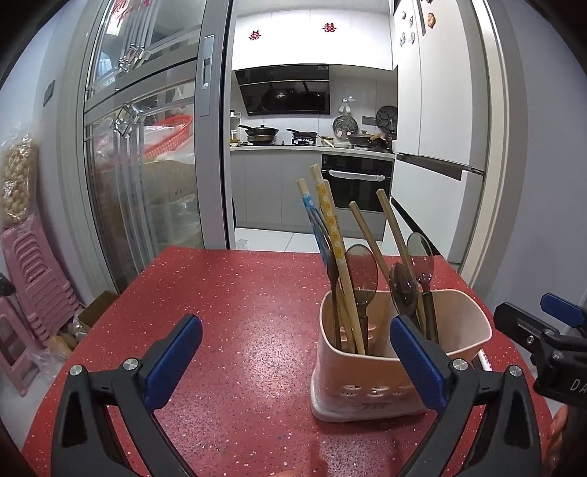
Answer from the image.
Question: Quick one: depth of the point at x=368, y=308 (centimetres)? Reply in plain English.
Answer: The point at x=368, y=308 is at a depth of 20.6 cm.

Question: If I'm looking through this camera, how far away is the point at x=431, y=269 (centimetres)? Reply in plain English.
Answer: The distance between the lens and the point at x=431, y=269 is 19.7 cm.

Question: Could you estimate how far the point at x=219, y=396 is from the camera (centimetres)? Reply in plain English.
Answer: Measured from the camera, the point at x=219, y=396 is 21.6 cm away.

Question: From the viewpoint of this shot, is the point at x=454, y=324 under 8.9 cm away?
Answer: Nope.

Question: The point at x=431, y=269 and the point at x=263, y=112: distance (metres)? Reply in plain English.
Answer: Between the point at x=431, y=269 and the point at x=263, y=112, the distance is 2.429 m.

